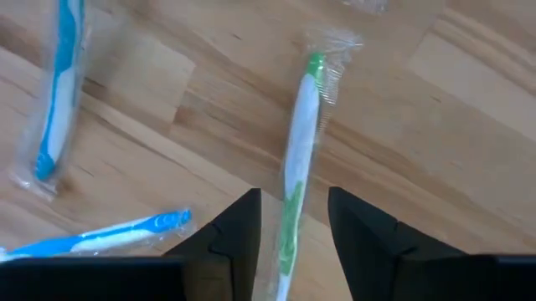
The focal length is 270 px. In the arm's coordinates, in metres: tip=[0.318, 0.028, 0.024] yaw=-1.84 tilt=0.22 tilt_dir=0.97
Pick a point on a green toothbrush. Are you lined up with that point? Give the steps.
Green toothbrush: pixel (299, 142)
Going straight down, the gripper lands at: (305, 173)
Error right in the picture: about -0.004 m
Error up in the picture: about 0.015 m
Picture right, in the arm's axes = (cos(yaw), sin(yaw)) = (cos(-1.84), sin(-1.84)) = (-0.266, -0.964)
Picture up, in the arm's axes = (-sin(yaw), cos(yaw)) = (0.964, -0.266)
Move = error right * picture right + error up * picture up = -0.004 * (-0.266, -0.964) + 0.015 * (0.964, -0.266) = (0.016, 0.000) m
Target = tip + move = (0.318, 0.028) + (0.016, 0.000) = (0.334, 0.028) m
Distance to move = sqrt(0.016^2 + 0.000^2) = 0.016 m
Lined up (within 0.02 m)? 0.016 < 0.02, so yes
